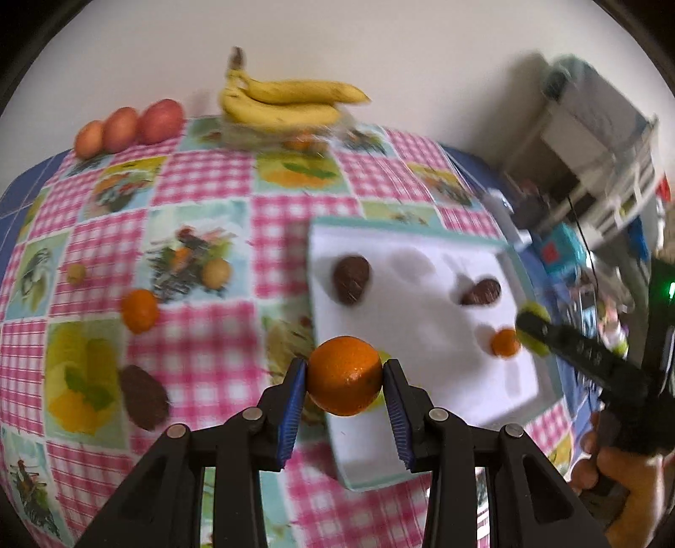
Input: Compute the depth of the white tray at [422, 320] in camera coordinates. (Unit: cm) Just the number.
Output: 24.4
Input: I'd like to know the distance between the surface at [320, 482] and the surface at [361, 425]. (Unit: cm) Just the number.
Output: 5.7
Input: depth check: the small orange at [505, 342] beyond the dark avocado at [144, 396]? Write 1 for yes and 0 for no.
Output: 1
